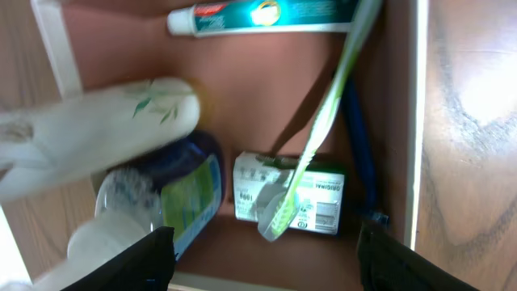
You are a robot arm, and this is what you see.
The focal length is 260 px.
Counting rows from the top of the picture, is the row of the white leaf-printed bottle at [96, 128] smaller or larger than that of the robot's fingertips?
The row number is smaller for the white leaf-printed bottle at [96, 128].
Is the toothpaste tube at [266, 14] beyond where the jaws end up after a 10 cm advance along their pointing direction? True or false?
true
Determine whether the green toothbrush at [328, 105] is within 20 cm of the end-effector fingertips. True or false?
true
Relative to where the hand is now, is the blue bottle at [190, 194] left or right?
Easy: left.
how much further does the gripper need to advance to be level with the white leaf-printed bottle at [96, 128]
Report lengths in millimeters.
39 mm ahead.
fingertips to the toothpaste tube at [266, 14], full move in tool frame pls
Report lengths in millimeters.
The fingertips will meet the toothpaste tube at [266, 14] after a gripper-frame move of 5 mm right, 74 mm up and 129 mm forward.
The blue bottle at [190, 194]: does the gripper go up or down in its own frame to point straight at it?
In the gripper's own frame, pointing straight at the blue bottle at [190, 194] requires the gripper to move down.
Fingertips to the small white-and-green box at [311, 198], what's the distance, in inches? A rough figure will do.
Estimated at 4 in.
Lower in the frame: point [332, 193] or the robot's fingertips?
The robot's fingertips are lower in the frame.
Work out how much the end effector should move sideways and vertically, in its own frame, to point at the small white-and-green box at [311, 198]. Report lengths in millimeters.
It's 39 mm right and 50 mm down in the gripper's frame.
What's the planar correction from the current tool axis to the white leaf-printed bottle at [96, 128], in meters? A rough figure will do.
To line the gripper up with the white leaf-printed bottle at [96, 128] in its own frame, it should move 0.07 m left and 0.03 m up.
